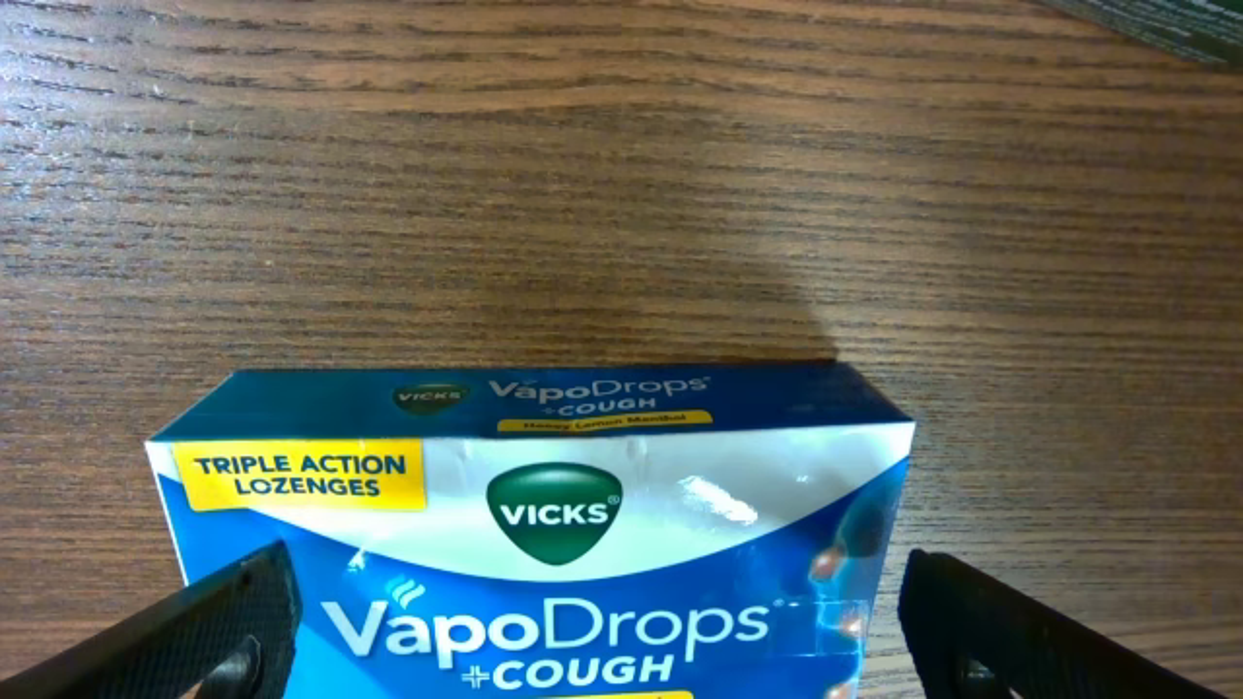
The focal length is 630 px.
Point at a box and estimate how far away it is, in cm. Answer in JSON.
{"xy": [571, 532], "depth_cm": 9.4}
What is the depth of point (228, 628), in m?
0.076
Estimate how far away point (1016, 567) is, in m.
0.144
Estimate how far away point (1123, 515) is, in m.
0.142
